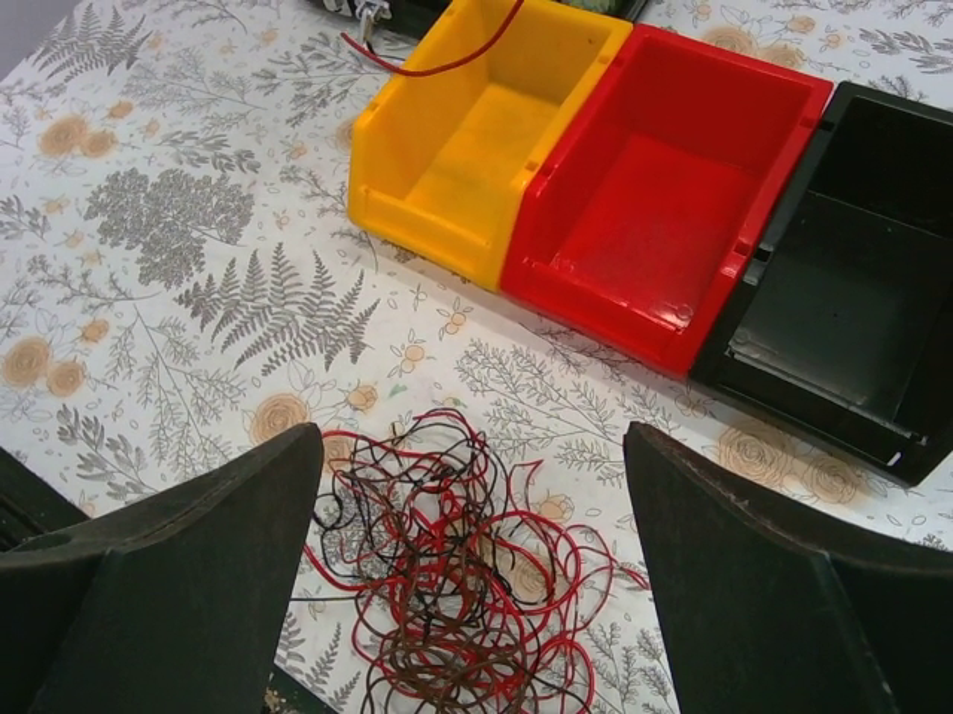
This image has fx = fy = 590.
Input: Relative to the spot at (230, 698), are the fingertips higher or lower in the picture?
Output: Higher.
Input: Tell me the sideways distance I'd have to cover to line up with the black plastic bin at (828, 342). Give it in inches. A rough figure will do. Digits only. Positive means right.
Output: 8
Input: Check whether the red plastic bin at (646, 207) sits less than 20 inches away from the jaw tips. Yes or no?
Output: Yes.
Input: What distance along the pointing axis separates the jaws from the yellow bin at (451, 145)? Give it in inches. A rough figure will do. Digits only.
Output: 13
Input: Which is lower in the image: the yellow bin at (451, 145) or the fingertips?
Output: The fingertips.
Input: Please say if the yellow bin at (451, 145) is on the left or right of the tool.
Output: left
